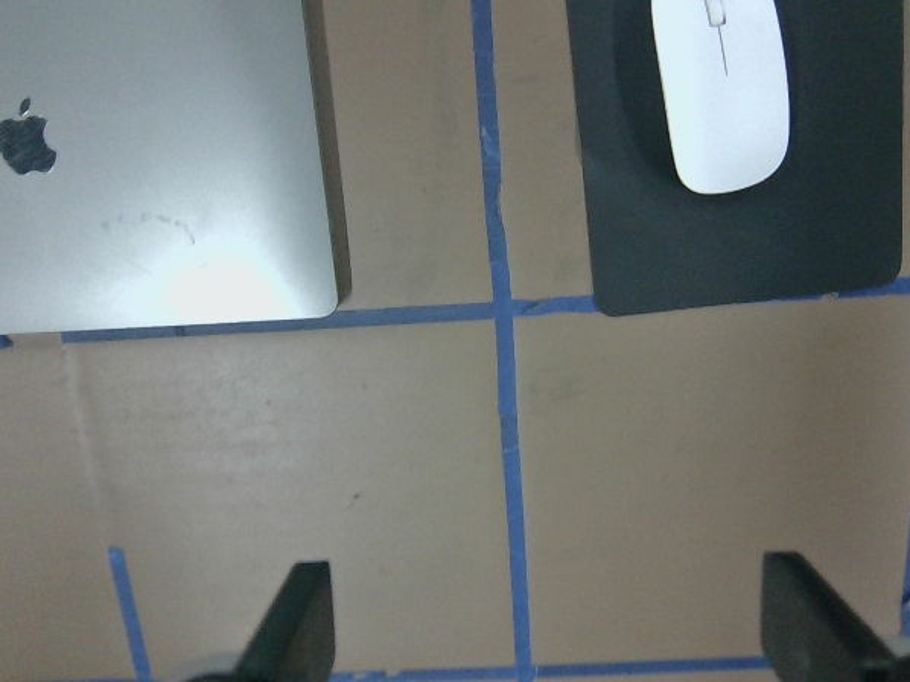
Is the mouse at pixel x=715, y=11 less than 20 centimeters from where the fingers end? Nope.
